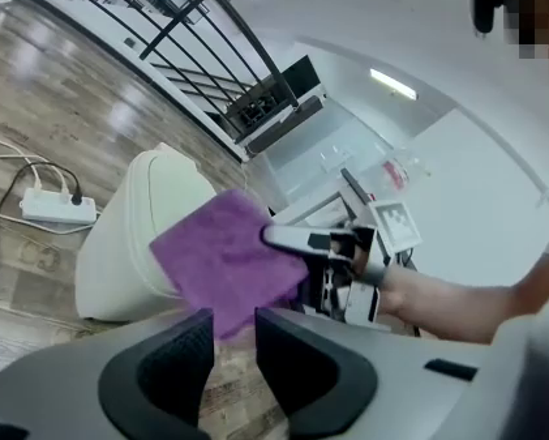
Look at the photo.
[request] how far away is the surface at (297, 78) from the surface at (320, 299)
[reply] 17 ft
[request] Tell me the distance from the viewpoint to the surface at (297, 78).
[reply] 14 ft
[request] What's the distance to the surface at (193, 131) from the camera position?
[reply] 5 ft
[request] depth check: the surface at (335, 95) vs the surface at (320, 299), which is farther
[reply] the surface at (335, 95)
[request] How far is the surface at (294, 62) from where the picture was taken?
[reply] 13 ft
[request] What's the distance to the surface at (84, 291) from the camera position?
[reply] 1 ft
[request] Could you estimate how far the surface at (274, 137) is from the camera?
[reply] 8 ft
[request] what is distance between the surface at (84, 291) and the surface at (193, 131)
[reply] 6 ft
